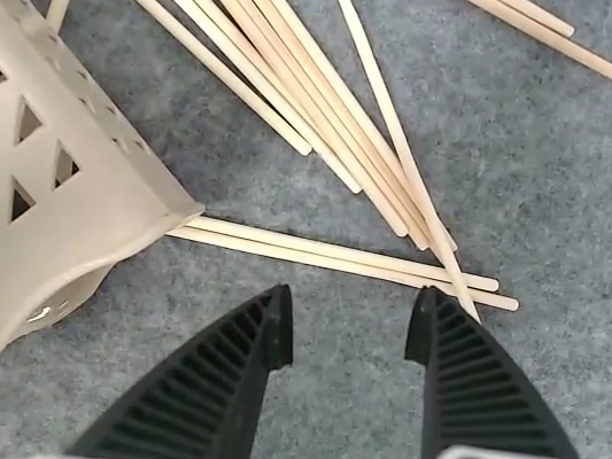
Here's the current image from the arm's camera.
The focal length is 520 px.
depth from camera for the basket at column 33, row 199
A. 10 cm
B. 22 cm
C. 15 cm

C

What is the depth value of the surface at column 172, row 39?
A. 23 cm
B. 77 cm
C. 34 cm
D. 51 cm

A

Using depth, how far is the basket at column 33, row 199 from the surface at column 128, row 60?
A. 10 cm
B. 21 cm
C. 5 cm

A

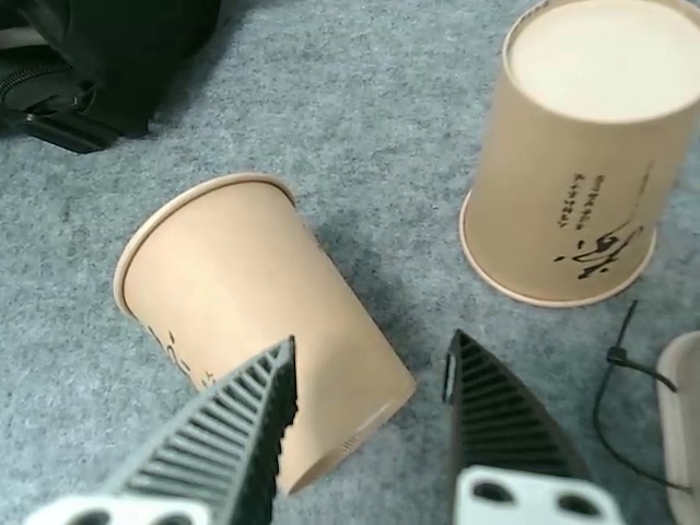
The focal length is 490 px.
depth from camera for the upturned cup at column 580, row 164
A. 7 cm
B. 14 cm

B

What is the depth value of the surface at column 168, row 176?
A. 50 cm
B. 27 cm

B

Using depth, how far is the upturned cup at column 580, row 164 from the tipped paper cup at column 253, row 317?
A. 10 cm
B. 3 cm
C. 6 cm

A

